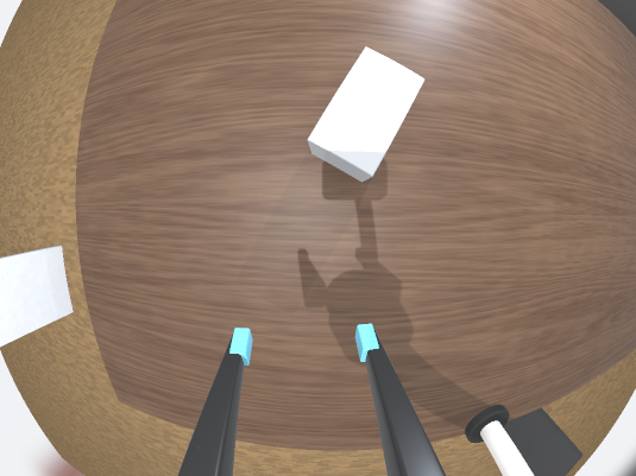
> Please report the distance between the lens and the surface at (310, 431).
about 33.3 centimeters
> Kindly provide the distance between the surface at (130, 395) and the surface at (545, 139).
about 84.5 centimeters
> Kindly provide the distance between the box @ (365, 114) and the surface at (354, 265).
about 16.4 centimeters
